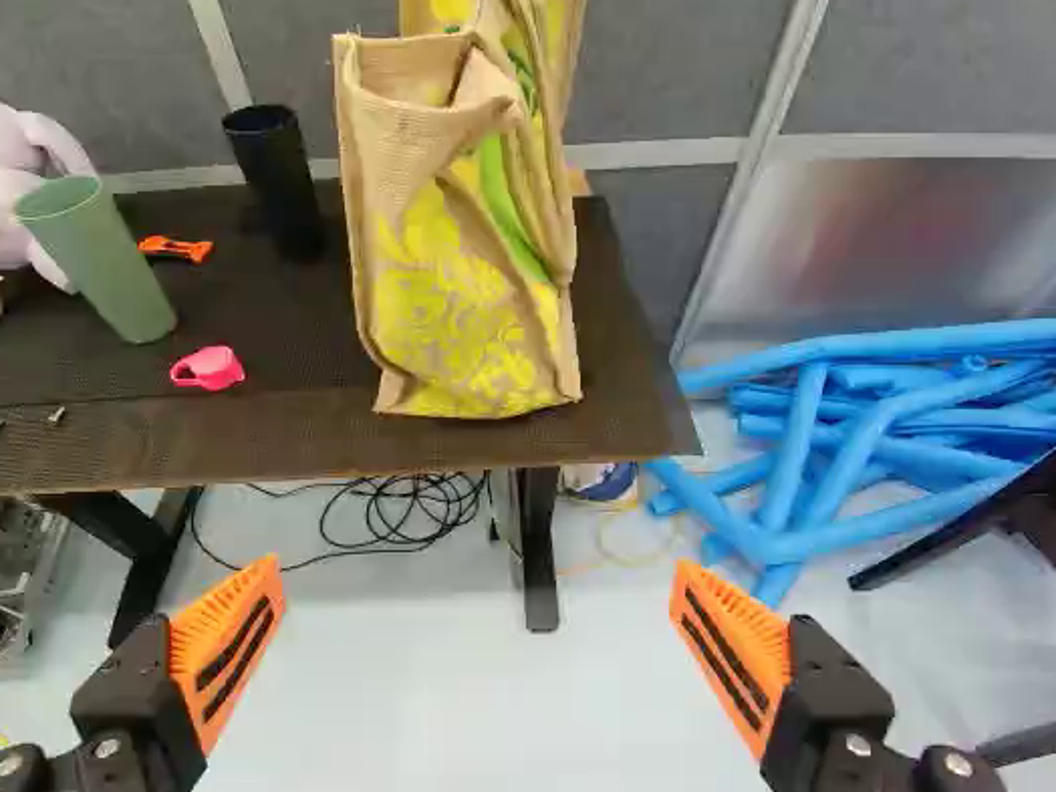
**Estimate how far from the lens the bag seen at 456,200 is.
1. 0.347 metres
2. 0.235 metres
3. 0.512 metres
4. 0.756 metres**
1.

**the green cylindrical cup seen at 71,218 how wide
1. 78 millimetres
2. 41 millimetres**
1.

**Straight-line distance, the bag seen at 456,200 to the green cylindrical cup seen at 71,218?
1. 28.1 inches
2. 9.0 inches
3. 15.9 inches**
3.

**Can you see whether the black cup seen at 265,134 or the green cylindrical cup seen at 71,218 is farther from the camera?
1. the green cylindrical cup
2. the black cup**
2.

